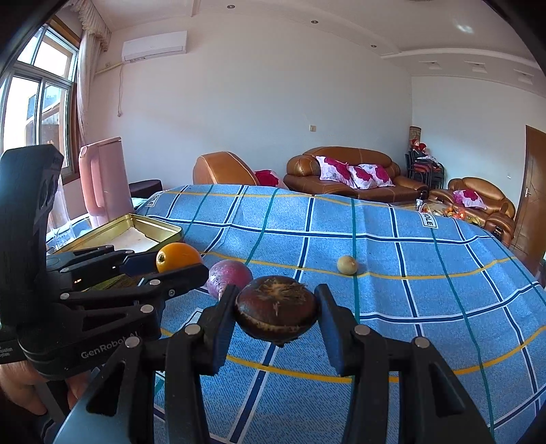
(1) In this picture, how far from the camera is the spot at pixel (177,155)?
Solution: It's about 85 inches away.
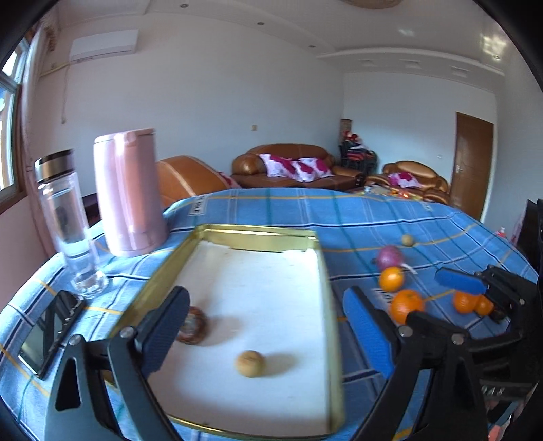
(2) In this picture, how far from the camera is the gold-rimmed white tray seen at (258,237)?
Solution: It's about 13 inches away.
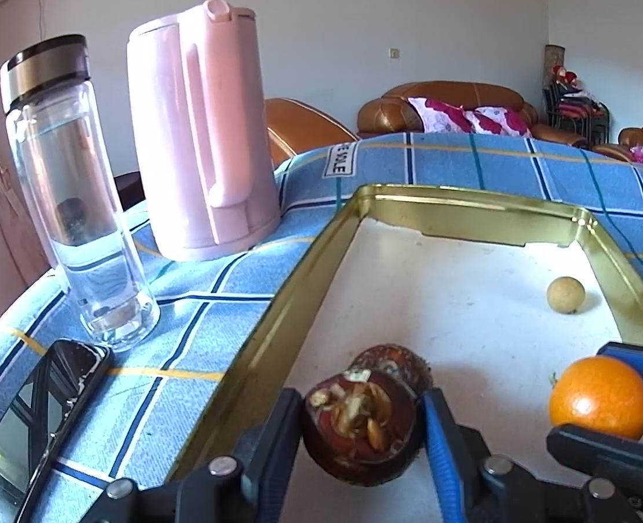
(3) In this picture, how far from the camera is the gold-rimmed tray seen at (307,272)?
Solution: It's about 8 inches away.
